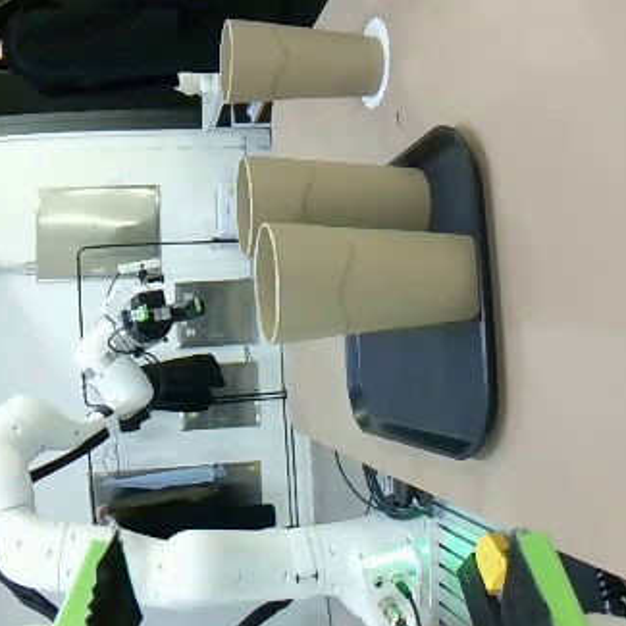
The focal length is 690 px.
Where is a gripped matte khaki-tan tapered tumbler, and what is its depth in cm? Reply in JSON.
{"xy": [324, 280], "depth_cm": 45.6}
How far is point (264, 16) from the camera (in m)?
2.175
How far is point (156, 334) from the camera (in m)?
1.198
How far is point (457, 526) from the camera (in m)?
0.898
